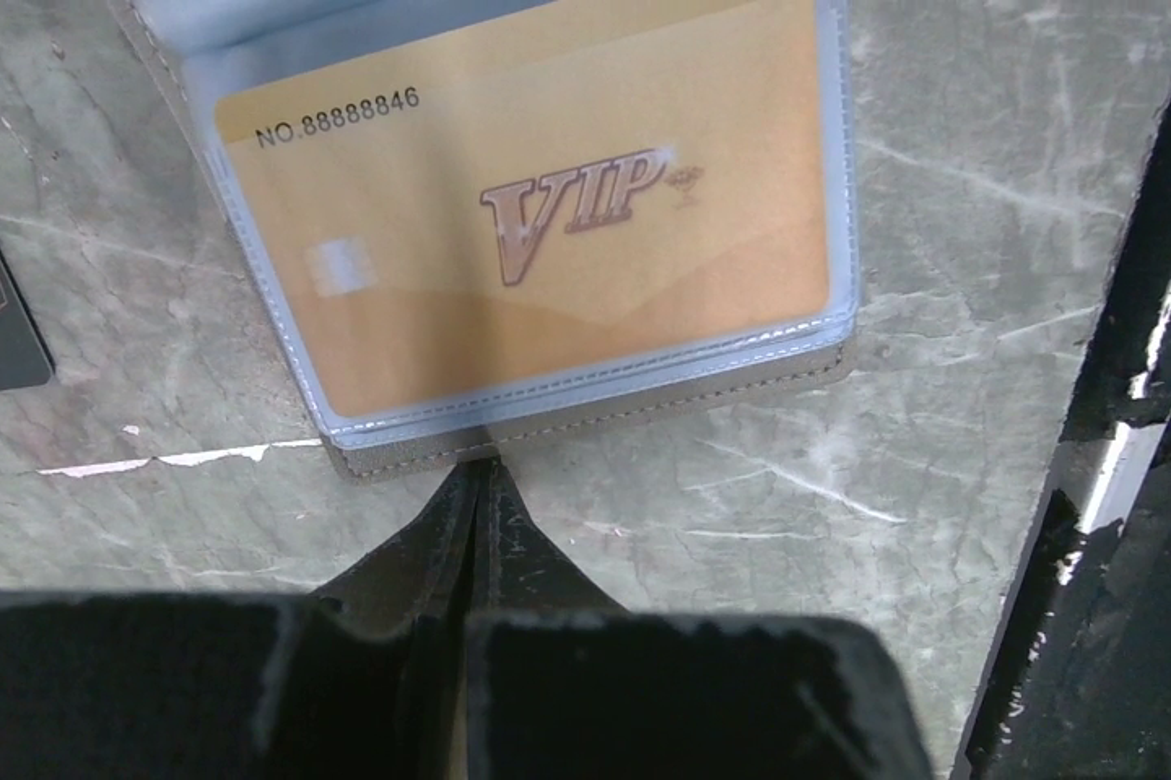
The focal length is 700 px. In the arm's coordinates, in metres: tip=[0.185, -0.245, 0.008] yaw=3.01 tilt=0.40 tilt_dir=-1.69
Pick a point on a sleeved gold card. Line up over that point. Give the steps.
Sleeved gold card: at (540, 212)
Where the gripper would land: (483, 470)
Gap right in the image ≈ 0.010 m
Gap up in the image ≈ 0.060 m
Image right, in the arm's axes = (cos(yaw), sin(yaw)) = (cos(3.01), sin(3.01)) = (-0.991, 0.131)
Image up, in the arm's axes = (-sin(yaw), cos(yaw)) = (-0.131, -0.991)
Move = gap right × image right + gap up × image up = 0.010 × (-0.991, 0.131) + 0.060 × (-0.131, -0.991) = (-0.018, -0.058) m
New position = tip + move = (0.185, -0.245) + (-0.018, -0.058) = (0.167, -0.303) m
Length of the move = √((-0.018)² + (-0.058)²) = 0.061 m
Lined up before the move (within 0.02 m)? 0.061 ≥ 0.02, so no
